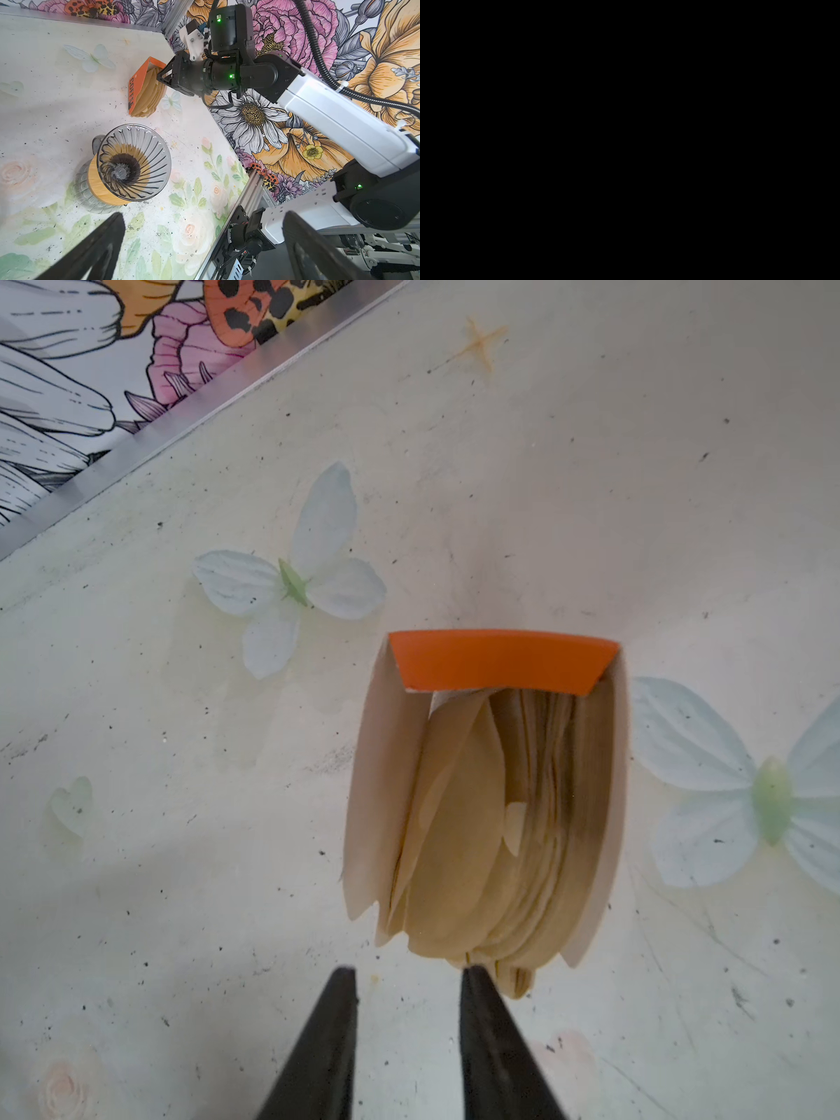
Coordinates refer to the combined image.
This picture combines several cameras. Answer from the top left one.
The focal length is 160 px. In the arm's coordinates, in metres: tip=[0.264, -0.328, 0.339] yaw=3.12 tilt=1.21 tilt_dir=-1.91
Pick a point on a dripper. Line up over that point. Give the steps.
Dripper: pixel (134, 160)
Going straight down, the gripper lands at: (89, 247)
Offset right in the image ≈ 0.006 m
Offset up in the image ≈ 0.118 m
Image right, in the arm's axes = (cos(yaw), sin(yaw)) = (cos(3.12), sin(3.12)) = (-1.000, 0.022)
Image up, in the arm's axes = (-sin(yaw), cos(yaw)) = (-0.022, -1.000)
Move = offset right × image right + offset up × image up = 0.006 × (-1.000, 0.022) + 0.118 × (-0.022, -1.000) = (-0.009, -0.118) m
New position = tip + move = (0.264, -0.328) + (-0.009, -0.118) = (0.255, -0.446) m
Distance to move = √((-0.009)² + (-0.118)²) = 0.118 m
Lined up to begin with (within 0.02 m)? 0.118 ≥ 0.02, so no
